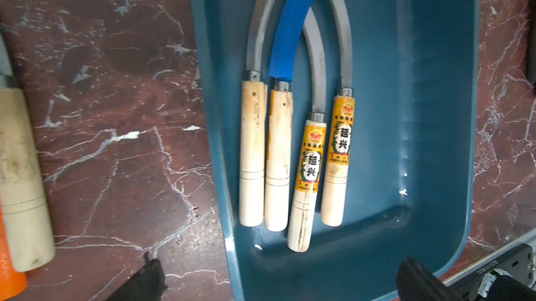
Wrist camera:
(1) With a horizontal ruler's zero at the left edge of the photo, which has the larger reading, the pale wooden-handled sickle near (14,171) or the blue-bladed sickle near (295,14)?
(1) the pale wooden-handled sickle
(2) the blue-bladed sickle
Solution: (2)
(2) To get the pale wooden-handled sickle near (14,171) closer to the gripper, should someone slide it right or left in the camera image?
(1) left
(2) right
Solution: (2)
